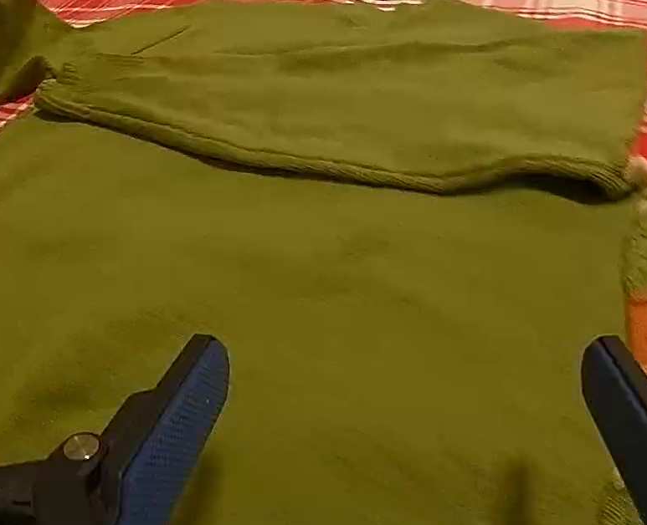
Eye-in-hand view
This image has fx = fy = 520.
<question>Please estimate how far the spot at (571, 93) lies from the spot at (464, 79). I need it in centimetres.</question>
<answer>~6.3 centimetres</answer>
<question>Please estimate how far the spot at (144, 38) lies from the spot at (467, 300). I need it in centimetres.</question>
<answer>~35.8 centimetres</answer>
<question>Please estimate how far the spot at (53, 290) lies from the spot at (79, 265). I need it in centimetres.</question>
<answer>~1.7 centimetres</answer>
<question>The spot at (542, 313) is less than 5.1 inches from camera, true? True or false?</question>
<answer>false</answer>
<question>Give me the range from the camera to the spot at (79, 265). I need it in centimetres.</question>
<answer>~21.8 centimetres</answer>
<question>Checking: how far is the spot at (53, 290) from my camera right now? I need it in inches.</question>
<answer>~8.2 inches</answer>
